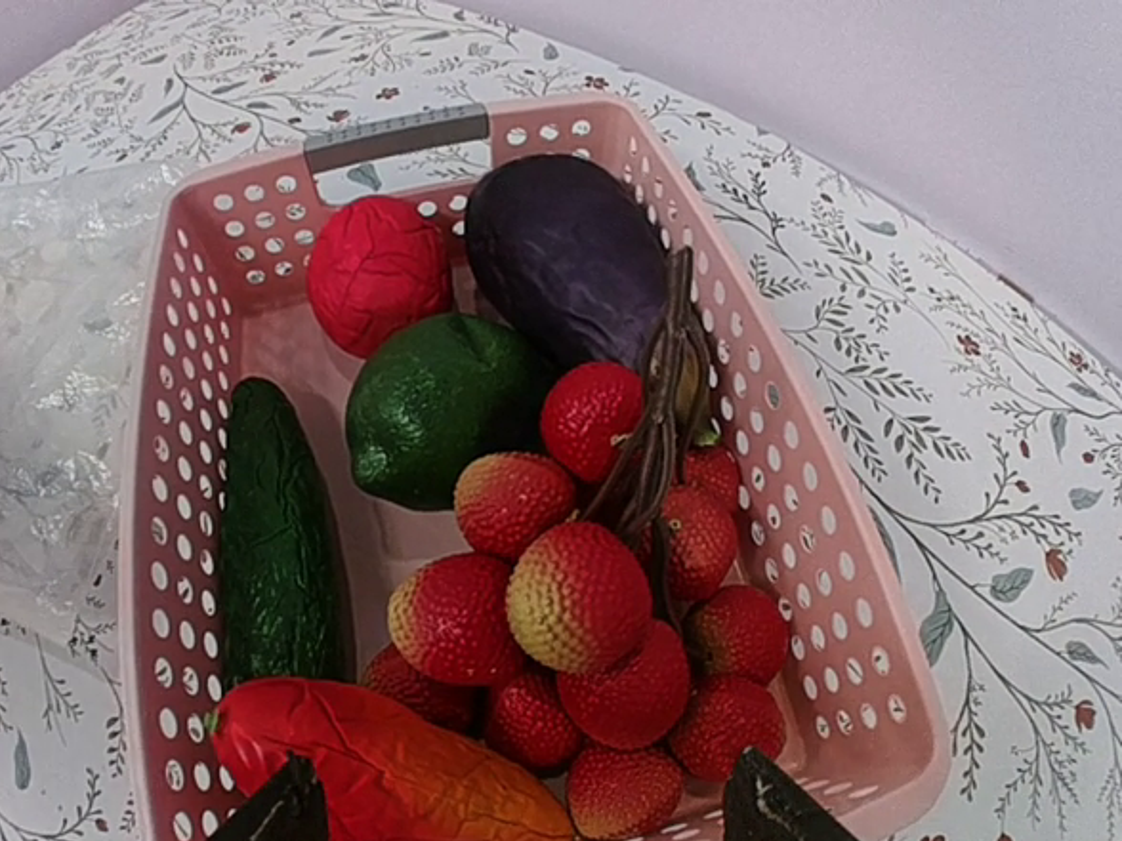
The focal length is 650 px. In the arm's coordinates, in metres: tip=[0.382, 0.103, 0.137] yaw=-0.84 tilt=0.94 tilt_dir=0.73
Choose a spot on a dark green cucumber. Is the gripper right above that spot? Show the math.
Dark green cucumber: at (285, 599)
Where the gripper would land: (525, 781)
Error right in the image ≈ -0.077 m
Error up in the image ≈ 0.055 m
Image right, in the arm's axes = (cos(yaw), sin(yaw)) = (cos(-0.84), sin(-0.84)) = (0.667, -0.745)
Image up, in the arm's axes = (-sin(yaw), cos(yaw)) = (0.745, 0.667)
Move = error right · image right + error up · image up = -0.077 · (0.667, -0.745) + 0.055 · (0.745, 0.667) = (-0.010, 0.094) m
Target = tip + move = (0.382, 0.103) + (-0.010, 0.094) = (0.372, 0.197) m
Distance to move = √((-0.010)² + 0.094²) = 0.095 m
Lined up (within 0.02 m)? 0.095 ≥ 0.02, so no
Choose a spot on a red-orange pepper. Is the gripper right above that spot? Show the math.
Red-orange pepper: at (424, 801)
Where the gripper would land: (525, 781)
Error right in the image ≈ -0.026 m
Error up in the image ≈ -0.005 m
Image right, in the arm's axes = (cos(yaw), sin(yaw)) = (cos(-0.84), sin(-0.84)) = (0.667, -0.745)
Image up, in the arm's axes = (-sin(yaw), cos(yaw)) = (0.745, 0.667)
Move = error right · image right + error up · image up = -0.026 · (0.667, -0.745) + (-0.005) · (0.745, 0.667) = (-0.021, 0.016) m
Target = tip + move = (0.382, 0.103) + (-0.021, 0.016) = (0.361, 0.119) m
Distance to move = √((-0.021)² + 0.016²) = 0.026 m
Lined up (within 0.02 m)? 0.026 ≥ 0.02, so no
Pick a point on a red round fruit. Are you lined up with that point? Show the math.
Red round fruit: at (628, 704)
Where the gripper would land: (525, 781)
Error right in the image ≈ 0.029 m
Error up in the image ≈ 0.020 m
Image right, in the arm's axes = (cos(yaw), sin(yaw)) = (cos(-0.84), sin(-0.84)) = (0.667, -0.745)
Image up, in the arm's axes = (-sin(yaw), cos(yaw)) = (0.745, 0.667)
Move = error right · image right + error up · image up = 0.029 · (0.667, -0.745) + 0.020 · (0.745, 0.667) = (0.034, -0.008) m
Target = tip + move = (0.382, 0.103) + (0.034, -0.008) = (0.416, 0.095) m
Distance to move = √(0.034² + (-0.008)²) = 0.035 m
Lined up (within 0.02 m)? 0.035 ≥ 0.02, so no
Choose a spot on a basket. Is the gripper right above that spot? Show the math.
Basket: at (229, 315)
Where the gripper would land: (525, 781)
Error right in the image ≈ -0.135 m
Error up in the image ≈ 0.197 m
Image right, in the arm's axes = (cos(yaw), sin(yaw)) = (cos(-0.84), sin(-0.84)) = (0.667, -0.745)
Image up, in the arm's axes = (-sin(yaw), cos(yaw)) = (0.745, 0.667)
Move = error right · image right + error up · image up = -0.135 · (0.667, -0.745) + 0.197 · (0.745, 0.667) = (0.057, 0.232) m
Target = tip + move = (0.382, 0.103) + (0.057, 0.232) = (0.439, 0.335) m
Distance to move = √(0.057² + 0.232²) = 0.239 m
Lined up (within 0.02 m)? 0.239 ≥ 0.02, so no
